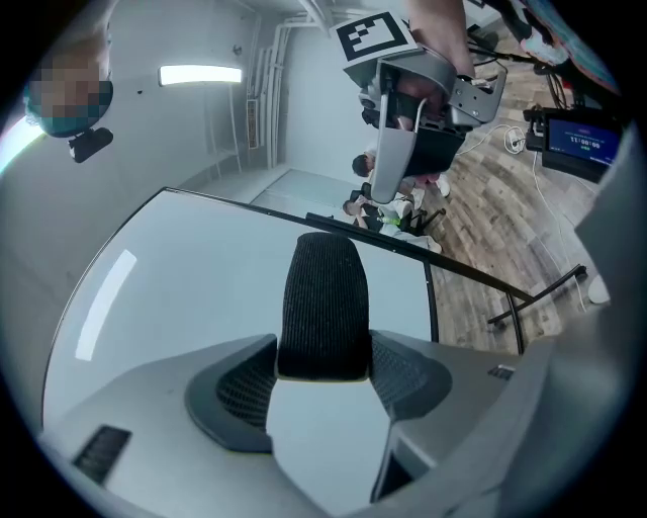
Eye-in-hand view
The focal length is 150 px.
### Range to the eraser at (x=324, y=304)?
11 cm from the camera.

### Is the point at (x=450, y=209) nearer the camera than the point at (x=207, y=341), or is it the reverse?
The closer one is the point at (x=207, y=341).

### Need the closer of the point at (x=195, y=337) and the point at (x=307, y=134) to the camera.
That would be the point at (x=195, y=337).

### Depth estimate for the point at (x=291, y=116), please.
Roughly 243 cm.

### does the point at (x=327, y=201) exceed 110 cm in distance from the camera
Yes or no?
Yes.

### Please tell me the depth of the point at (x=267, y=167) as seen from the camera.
Looks like 301 cm.

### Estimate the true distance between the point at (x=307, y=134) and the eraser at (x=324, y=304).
Looks like 361 cm.

